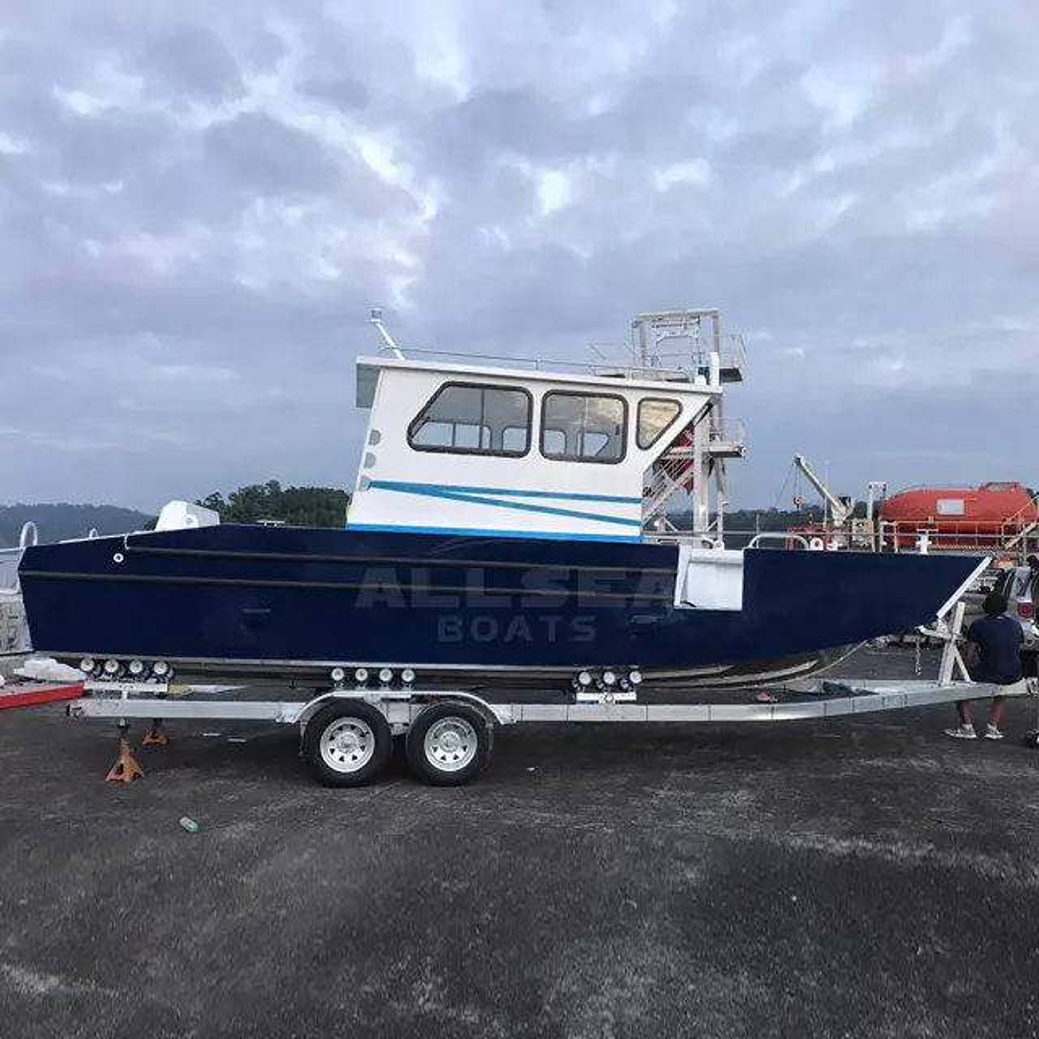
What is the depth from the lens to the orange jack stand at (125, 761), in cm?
580.1
